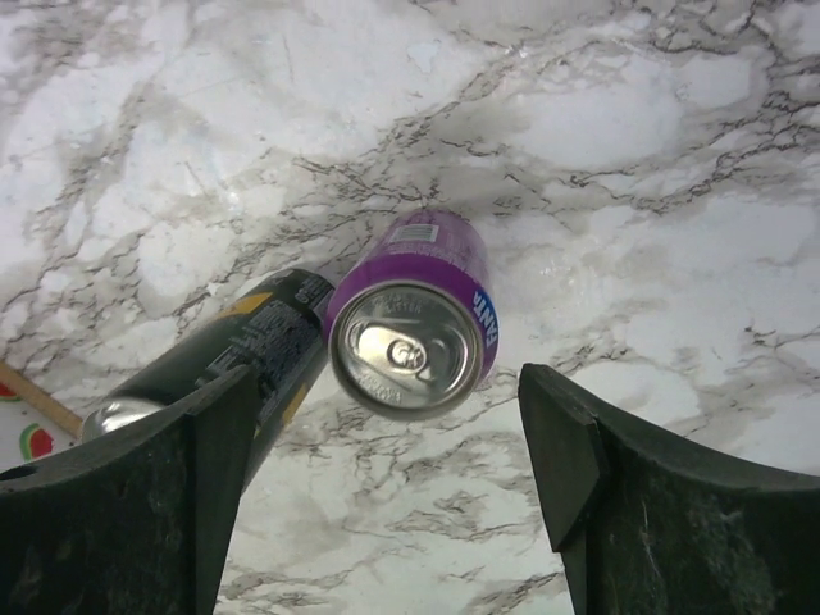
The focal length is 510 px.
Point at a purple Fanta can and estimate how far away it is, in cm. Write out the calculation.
Pixel: (411, 327)
Edges: (358, 262), (484, 376)
Apparent size = sqrt((484 - 358)^2 + (376 - 262)^2) = 170 px
Actual size: about 5.9 cm
Distance from the camera = focal length * actual size / apparent size = 510 * 5.9 / 170 = 17.7 cm
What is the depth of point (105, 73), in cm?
26.6
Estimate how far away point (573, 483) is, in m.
0.104
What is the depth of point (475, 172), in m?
0.261
